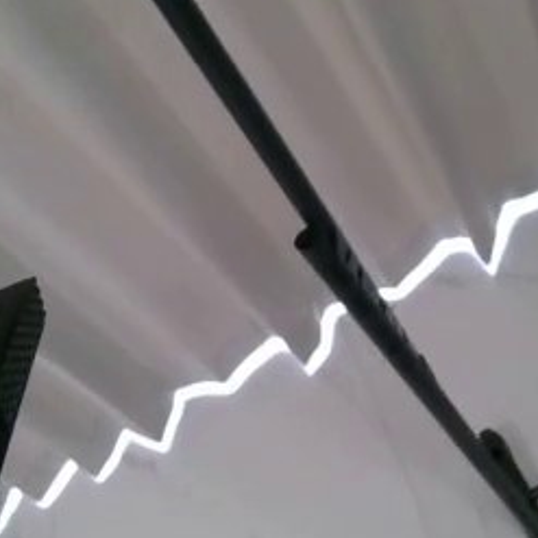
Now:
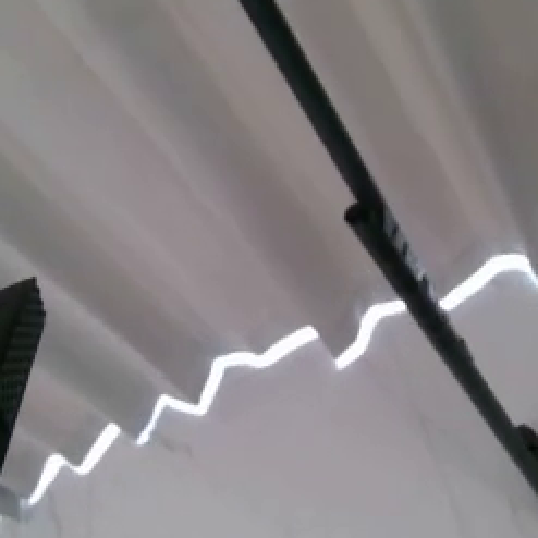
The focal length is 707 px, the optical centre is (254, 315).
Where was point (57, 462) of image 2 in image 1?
[18, 497]
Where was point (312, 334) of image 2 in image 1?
[276, 345]
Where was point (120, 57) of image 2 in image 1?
[62, 76]
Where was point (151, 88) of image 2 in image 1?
[95, 106]
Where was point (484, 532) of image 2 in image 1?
out of view
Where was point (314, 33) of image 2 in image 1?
[261, 45]
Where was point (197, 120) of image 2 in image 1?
[145, 137]
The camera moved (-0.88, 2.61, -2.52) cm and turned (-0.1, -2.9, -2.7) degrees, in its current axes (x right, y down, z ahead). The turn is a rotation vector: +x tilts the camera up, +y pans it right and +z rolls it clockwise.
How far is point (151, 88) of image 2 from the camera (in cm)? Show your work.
In image 1: (95, 106)
Lens distortion: small
Without the rotation = (95, 106) rotated by (0.1, 2.9, 2.7) degrees = (142, 100)
Shift in y = 100 - 88 = 12 px
Pixels from centre = 100 - 315 = -215 px
Depth = (focal length · move down - pixels from centre · move ahead) / shift = (707 · 2.61 - (-215) · (-2.52)) / 12 = (1845.27 - 541.8) / 12 = 1303.47 / 12 = 108.6 cm
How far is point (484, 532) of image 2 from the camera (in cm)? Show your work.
In image 1: out of view, so can't triangulate
Depth by eye ≈ 110.1 cm
